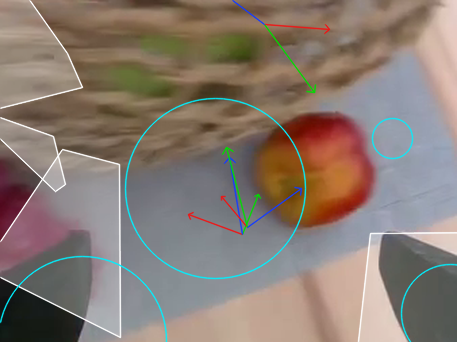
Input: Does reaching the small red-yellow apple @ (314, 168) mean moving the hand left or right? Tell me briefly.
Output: right
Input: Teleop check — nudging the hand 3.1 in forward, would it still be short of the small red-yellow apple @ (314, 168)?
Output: Yes
